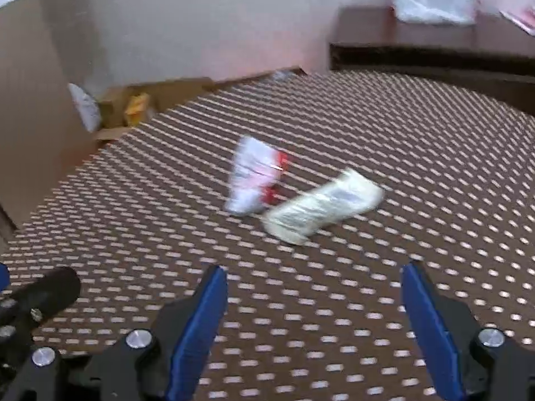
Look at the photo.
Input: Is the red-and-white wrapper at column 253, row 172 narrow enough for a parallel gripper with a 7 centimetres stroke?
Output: yes
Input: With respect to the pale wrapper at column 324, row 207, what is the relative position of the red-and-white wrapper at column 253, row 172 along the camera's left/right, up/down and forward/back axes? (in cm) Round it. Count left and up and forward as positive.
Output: [+5, +2, +2]
